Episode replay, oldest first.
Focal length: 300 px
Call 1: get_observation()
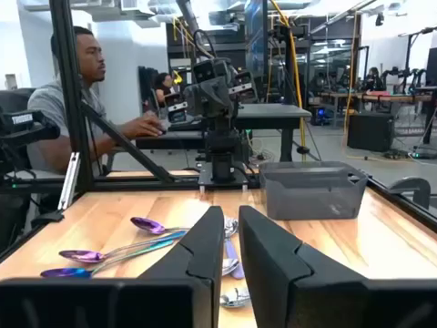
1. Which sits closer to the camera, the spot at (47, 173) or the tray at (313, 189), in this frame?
the tray at (313, 189)
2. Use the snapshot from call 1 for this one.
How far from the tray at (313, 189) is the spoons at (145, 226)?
~319 millimetres
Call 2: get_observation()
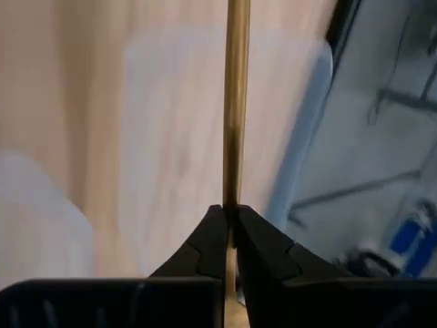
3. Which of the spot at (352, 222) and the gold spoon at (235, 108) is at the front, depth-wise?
the gold spoon at (235, 108)
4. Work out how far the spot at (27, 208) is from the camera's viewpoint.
~204 millimetres
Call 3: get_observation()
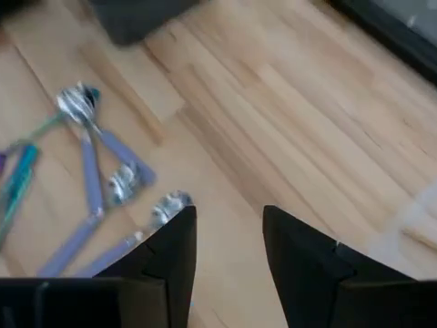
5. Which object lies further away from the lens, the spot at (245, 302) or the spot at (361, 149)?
the spot at (361, 149)
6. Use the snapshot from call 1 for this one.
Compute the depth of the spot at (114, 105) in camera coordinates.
~5157 millimetres
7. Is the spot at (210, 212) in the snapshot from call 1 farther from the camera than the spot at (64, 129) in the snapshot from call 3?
no
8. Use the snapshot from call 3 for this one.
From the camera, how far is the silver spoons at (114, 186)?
~330 millimetres
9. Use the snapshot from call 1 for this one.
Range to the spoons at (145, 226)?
~530 millimetres
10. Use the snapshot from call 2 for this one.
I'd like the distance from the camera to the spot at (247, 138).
~322 millimetres
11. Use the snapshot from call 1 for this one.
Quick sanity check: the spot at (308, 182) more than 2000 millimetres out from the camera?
no
